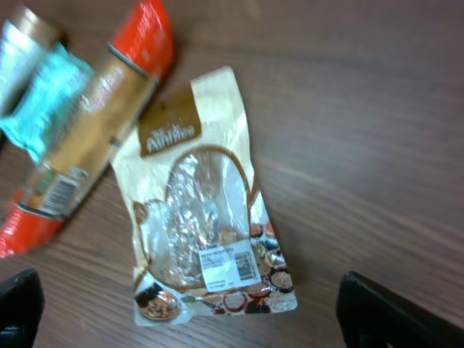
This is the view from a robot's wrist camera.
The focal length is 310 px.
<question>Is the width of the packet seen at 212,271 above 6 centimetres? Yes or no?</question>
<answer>yes</answer>
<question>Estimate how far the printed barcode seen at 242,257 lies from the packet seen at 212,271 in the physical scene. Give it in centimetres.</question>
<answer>approximately 3.0 centimetres</answer>
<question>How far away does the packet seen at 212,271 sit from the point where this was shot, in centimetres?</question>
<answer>approximately 28.4 centimetres</answer>
